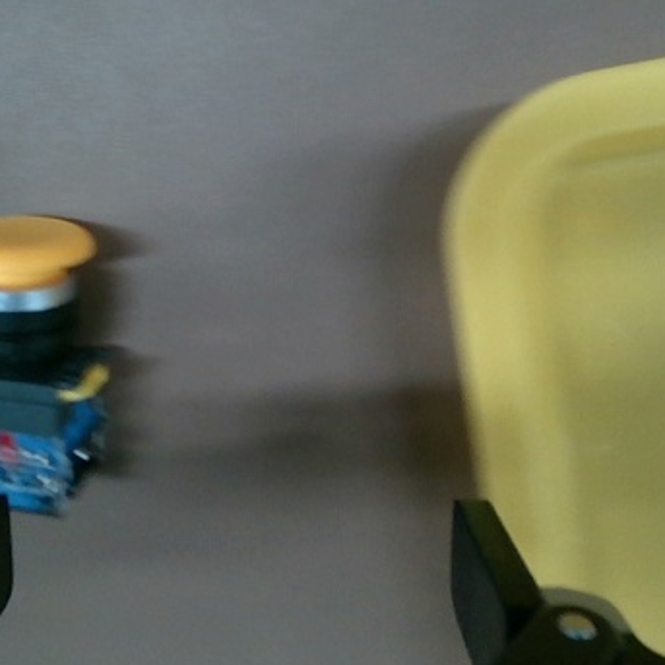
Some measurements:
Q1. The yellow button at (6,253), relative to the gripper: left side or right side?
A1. left

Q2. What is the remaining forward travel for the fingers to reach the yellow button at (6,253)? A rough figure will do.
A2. 0.04 meters

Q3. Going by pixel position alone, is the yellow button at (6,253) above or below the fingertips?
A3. above

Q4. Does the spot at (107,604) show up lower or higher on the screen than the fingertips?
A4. lower

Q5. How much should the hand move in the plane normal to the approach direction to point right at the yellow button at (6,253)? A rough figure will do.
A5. 0.06 meters left and 0.05 meters up

